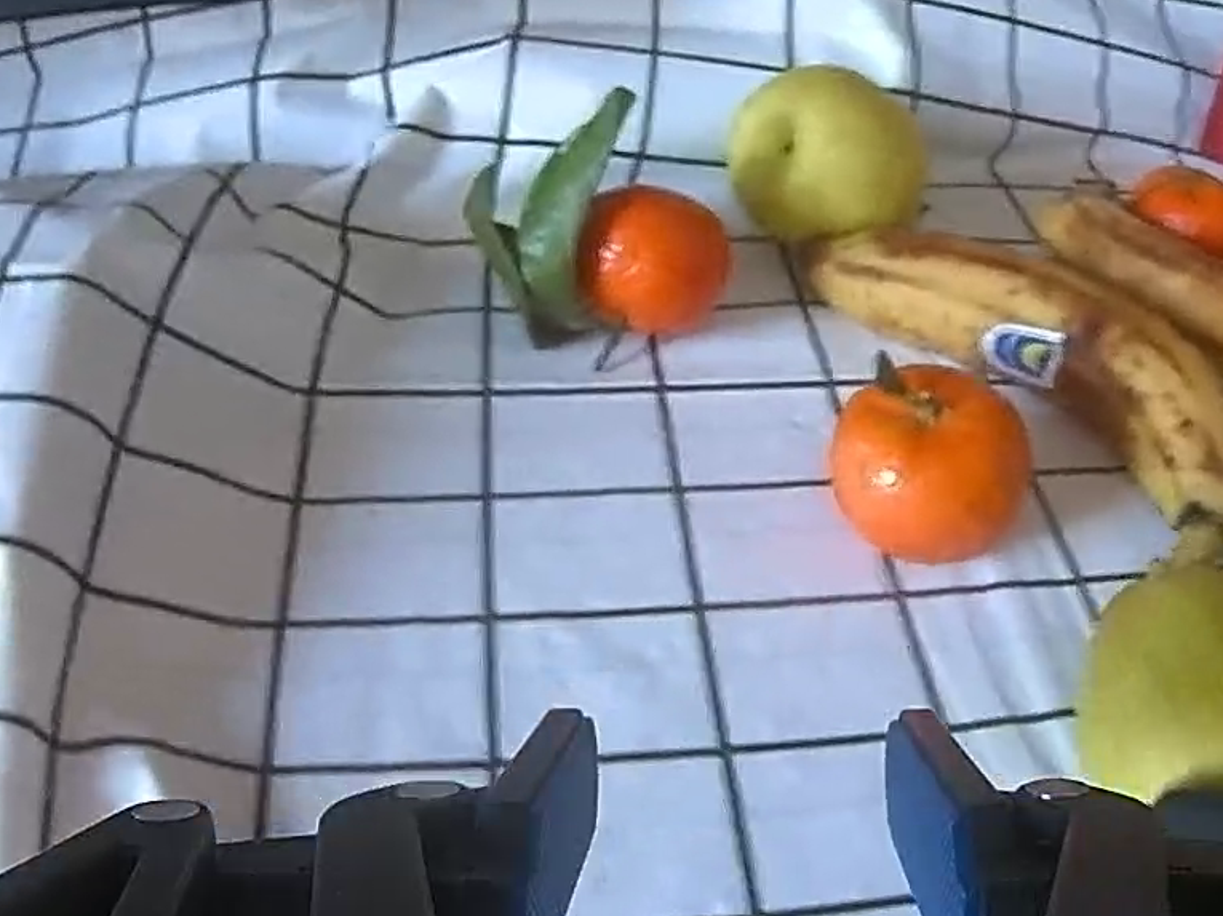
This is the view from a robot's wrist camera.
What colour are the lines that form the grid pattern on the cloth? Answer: The lines on the cloth are black.
Can you estimate how far the small green pear at pixel [822, 149] is from the checked cloth at pixel [91, 434]? No need to be exact. Answer: 22 centimetres.
Please work out how wide the small green pear at pixel [822, 149] is. No need to be exact. Answer: 6 centimetres.
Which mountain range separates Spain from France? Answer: The Pyrenees separate Spain from France.
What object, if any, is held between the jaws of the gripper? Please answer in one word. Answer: Nothing
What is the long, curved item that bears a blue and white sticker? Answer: A ripe banana
